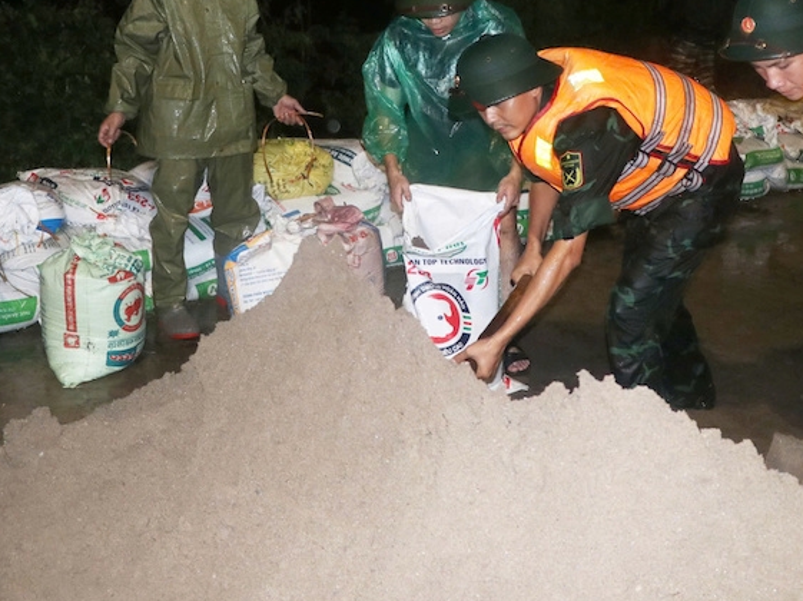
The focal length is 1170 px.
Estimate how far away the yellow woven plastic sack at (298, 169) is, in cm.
491.4
